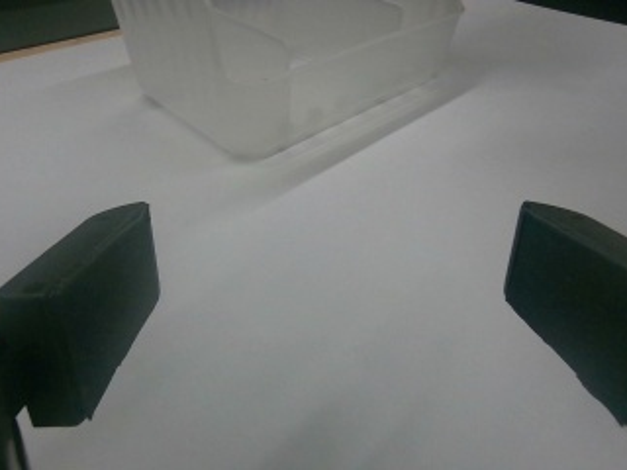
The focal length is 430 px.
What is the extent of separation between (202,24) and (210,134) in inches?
2.77

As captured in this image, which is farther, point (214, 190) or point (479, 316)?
point (214, 190)

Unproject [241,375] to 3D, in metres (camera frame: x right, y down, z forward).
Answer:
(-0.026, 0.051, 0.154)

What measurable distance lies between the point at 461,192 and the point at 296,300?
0.127 meters

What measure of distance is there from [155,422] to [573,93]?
1.344 ft

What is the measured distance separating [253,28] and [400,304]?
0.158 m

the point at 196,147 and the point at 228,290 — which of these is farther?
the point at 196,147

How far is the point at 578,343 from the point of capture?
0.079 m

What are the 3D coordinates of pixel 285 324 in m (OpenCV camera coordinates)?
(-0.012, 0.036, 0.172)

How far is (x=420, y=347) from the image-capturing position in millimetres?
169

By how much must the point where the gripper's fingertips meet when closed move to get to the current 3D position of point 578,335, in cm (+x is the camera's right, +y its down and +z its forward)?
(4.6, 2.3, -2.9)

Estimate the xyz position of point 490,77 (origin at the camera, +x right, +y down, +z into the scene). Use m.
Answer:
(0.160, -0.142, 0.386)

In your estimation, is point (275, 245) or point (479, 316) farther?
point (275, 245)

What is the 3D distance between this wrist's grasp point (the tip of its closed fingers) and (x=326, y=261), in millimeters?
95

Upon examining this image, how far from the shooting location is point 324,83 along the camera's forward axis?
257 mm

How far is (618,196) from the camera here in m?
0.259

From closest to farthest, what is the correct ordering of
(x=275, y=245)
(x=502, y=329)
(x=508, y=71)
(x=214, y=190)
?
1. (x=502, y=329)
2. (x=275, y=245)
3. (x=214, y=190)
4. (x=508, y=71)

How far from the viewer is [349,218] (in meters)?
0.226

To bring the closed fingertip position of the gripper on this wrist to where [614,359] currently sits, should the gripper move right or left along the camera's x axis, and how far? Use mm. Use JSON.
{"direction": "right", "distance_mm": 48}

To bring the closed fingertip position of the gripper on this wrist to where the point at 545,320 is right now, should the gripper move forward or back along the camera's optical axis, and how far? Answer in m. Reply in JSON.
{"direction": "back", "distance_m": 0.022}

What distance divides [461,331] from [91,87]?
0.321 m

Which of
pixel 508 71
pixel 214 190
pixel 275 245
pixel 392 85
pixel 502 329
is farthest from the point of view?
pixel 508 71

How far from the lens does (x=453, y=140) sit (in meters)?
0.297

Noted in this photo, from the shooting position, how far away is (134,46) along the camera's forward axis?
11.19 inches

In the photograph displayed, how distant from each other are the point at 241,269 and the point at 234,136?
0.321 feet

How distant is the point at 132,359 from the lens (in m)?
0.155

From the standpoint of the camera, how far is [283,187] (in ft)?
0.797
